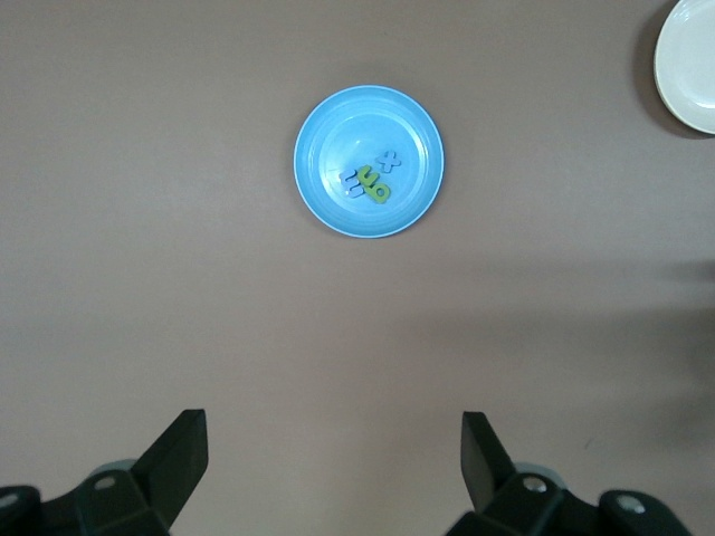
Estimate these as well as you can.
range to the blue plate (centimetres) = 60
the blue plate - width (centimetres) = 20
